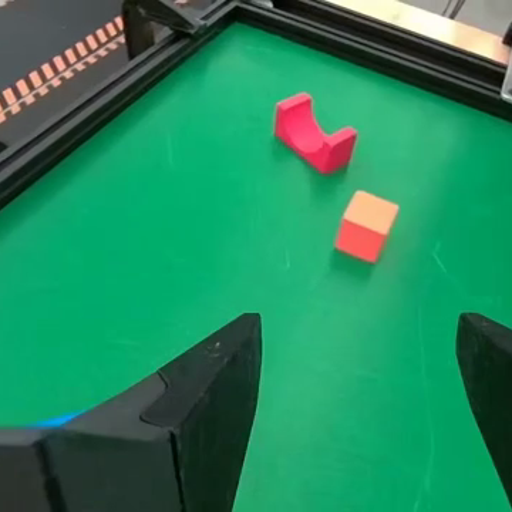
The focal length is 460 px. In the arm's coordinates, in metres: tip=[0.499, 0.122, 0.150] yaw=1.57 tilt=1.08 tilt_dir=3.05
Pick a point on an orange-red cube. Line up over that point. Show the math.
Orange-red cube: pixel (366, 225)
Spot straight below the gripper: (285, 503)
Offset right in the picture: about 0.041 m
Offset up in the picture: about 0.153 m
Picture right, in the arm's axes = (cos(yaw), sin(yaw)) = (cos(1.57), sin(1.57)) = (0.001, 1.000)
Picture up, in the arm's axes = (-sin(yaw), cos(yaw)) = (-1.000, 0.001)
Move = offset right * picture right + offset up * picture up = 0.041 * (0.001, 1.000) + 0.153 * (-1.000, 0.001) = (-0.153, 0.041) m
New position = tip + move = (0.499, 0.122) + (-0.153, 0.041) = (0.346, 0.163) m
Length of the move = sqrt((-0.153)^2 + 0.041^2) = 0.158 m
Lined up already (within 0.02 m)? 0.158 >= 0.02, so no
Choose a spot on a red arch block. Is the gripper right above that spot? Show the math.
Red arch block: pixel (313, 134)
Spot straight below the gripper: (285, 503)
Offset right in the picture: about 0.009 m
Offset up in the picture: about 0.263 m
Picture right, in the arm's axes = (cos(yaw), sin(yaw)) = (cos(1.57), sin(1.57)) = (0.001, 1.000)
Picture up, in the arm's axes = (-sin(yaw), cos(yaw)) = (-1.000, 0.001)
Move = offset right * picture right + offset up * picture up = 0.009 * (0.001, 1.000) + 0.263 * (-1.000, 0.001) = (-0.263, 0.009) m
New position = tip + move = (0.499, 0.122) + (-0.263, 0.009) = (0.236, 0.131) m
Length of the move = sqrt((-0.263)^2 + 0.009^2) = 0.263 m
Lined up (within 0.02 m)? 0.263 >= 0.02, so no
